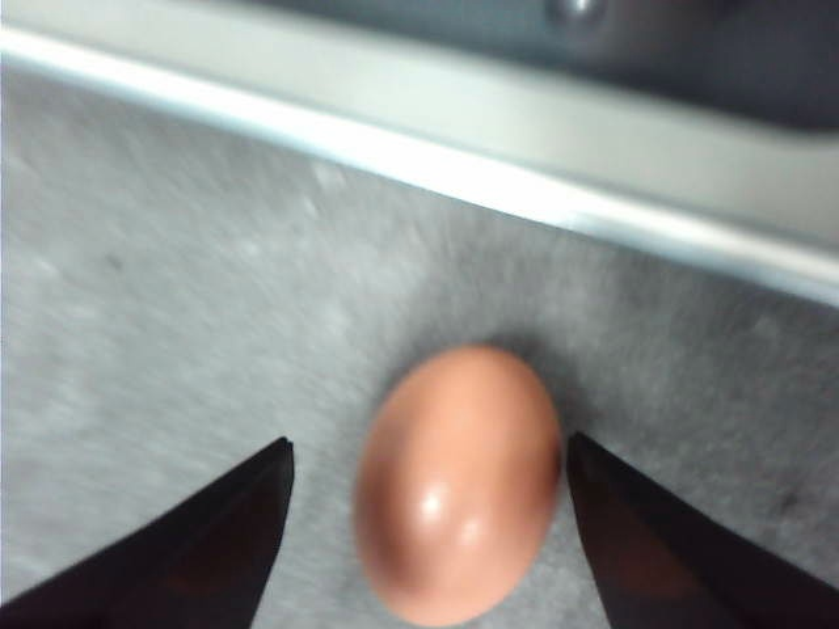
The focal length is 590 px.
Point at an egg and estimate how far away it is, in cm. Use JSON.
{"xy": [462, 464], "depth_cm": 11.4}
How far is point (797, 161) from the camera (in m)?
0.127
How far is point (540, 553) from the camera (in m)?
0.143
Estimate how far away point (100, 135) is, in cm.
18.9
